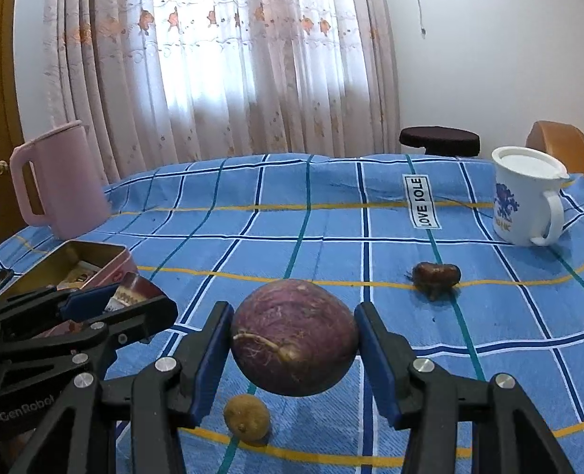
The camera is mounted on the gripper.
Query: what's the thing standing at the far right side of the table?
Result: it's a white mug-like container with a handle and a blue design on it.
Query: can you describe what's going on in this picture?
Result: a black gripper is reaching over a table covered with a blue striped cloth, with a big purplish round fruit between its fingers. a couple of smaller brownish items, a pink jug, an open box and a white mug-like container are also on the table. behind it there's a window with pale curtains and the tops of a couple of seats.
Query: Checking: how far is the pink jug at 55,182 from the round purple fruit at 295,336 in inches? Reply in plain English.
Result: Looks like 21.8 inches.
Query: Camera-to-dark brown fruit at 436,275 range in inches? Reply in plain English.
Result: 8.5 inches, roughly.
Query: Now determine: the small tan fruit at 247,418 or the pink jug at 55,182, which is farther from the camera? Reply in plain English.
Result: The pink jug lies farther out.
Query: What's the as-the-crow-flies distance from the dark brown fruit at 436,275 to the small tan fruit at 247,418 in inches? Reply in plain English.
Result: ~7.0 inches
